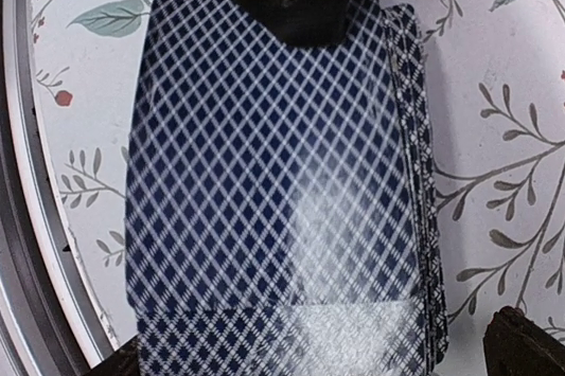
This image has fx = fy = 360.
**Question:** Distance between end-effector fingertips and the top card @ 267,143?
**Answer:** 2.4 inches.

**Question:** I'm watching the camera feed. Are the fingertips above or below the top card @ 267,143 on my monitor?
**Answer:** Below.

